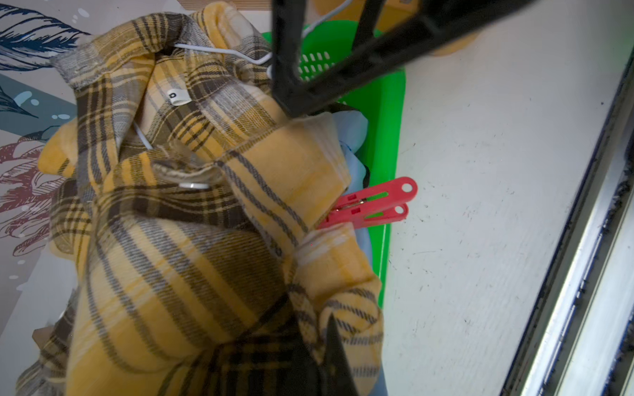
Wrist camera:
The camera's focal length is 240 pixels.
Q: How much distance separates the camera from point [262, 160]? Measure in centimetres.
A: Close to 10.4 cm.
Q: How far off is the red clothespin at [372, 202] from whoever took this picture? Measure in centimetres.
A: About 12.3 cm.
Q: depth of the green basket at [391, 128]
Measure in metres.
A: Estimated at 0.168 m.
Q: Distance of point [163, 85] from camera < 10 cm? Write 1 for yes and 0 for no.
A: 0
